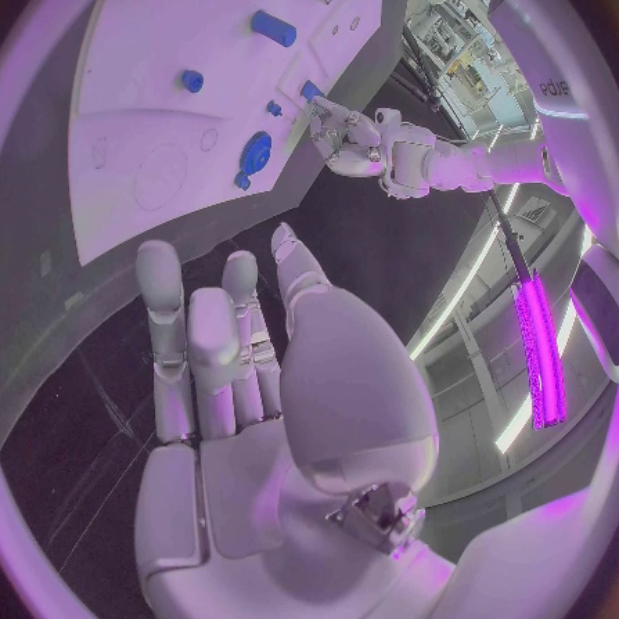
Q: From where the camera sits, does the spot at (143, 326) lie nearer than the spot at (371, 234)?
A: yes
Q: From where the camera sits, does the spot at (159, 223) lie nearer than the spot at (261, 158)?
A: yes
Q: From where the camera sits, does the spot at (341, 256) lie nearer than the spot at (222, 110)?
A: no
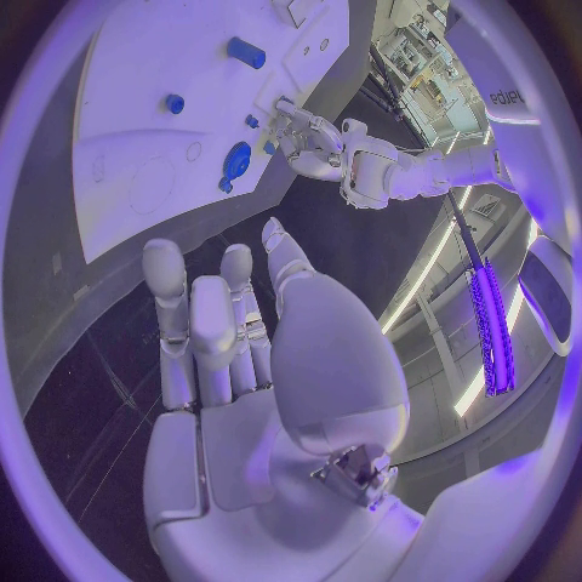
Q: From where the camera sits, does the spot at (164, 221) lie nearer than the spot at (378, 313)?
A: yes
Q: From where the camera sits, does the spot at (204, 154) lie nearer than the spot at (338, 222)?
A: yes
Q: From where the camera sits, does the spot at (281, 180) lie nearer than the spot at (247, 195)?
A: no
